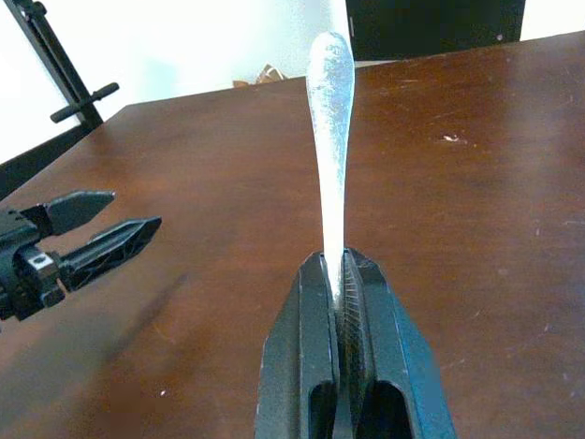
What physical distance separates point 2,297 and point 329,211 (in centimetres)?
20.4

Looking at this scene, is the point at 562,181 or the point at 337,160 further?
the point at 562,181

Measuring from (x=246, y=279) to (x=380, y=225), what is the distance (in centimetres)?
11.0

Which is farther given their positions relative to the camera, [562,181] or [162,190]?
[162,190]

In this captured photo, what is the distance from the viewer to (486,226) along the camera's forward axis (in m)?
0.265

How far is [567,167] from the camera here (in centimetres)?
29.5

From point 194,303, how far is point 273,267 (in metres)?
0.064

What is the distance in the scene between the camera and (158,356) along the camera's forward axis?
25.0 centimetres

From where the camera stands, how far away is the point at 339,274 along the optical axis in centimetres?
10.1

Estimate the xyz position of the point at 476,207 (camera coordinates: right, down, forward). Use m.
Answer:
(0.138, -0.009, 0.283)

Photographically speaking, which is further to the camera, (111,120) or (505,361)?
(111,120)

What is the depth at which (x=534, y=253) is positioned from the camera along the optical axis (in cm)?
23.8

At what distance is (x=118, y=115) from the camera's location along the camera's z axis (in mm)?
742

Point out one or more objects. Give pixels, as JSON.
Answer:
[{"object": "white wall", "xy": [179, 41]}]

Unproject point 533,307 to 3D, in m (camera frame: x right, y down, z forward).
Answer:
(0.133, 0.049, 0.209)

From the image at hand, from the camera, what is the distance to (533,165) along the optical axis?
30.8 centimetres

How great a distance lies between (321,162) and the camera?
0.117 metres

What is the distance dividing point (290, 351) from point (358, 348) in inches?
0.54
